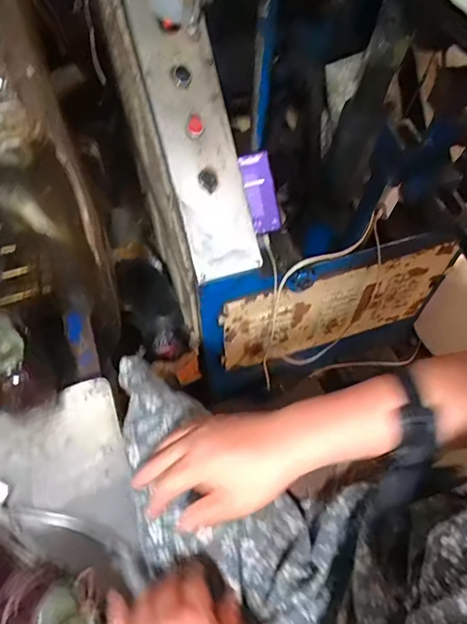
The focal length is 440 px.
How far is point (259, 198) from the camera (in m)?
0.859
